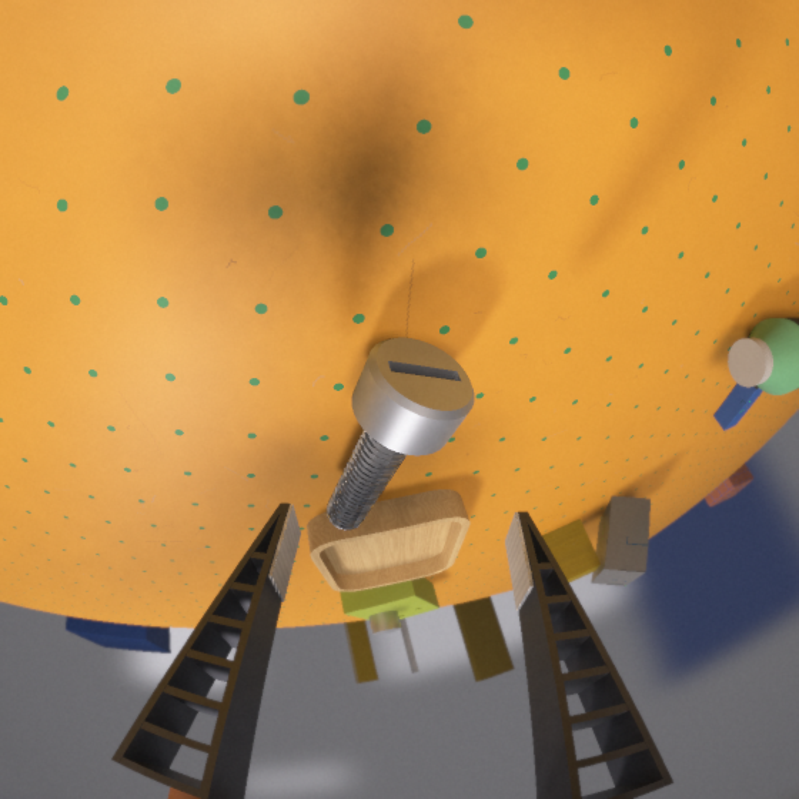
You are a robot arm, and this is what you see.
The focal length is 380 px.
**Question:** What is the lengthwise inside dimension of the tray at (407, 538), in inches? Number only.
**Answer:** 4.7

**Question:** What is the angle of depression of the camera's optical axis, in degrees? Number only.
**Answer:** 40

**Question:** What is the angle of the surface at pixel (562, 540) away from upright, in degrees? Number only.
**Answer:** 0

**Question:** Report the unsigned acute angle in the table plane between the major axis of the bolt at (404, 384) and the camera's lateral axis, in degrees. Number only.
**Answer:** 68

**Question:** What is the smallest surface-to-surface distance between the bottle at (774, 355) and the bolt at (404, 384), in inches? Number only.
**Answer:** 7.5

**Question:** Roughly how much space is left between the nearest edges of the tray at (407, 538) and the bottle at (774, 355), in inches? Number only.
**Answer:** 7.8

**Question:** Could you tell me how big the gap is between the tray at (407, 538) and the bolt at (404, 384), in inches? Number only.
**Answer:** 1.1

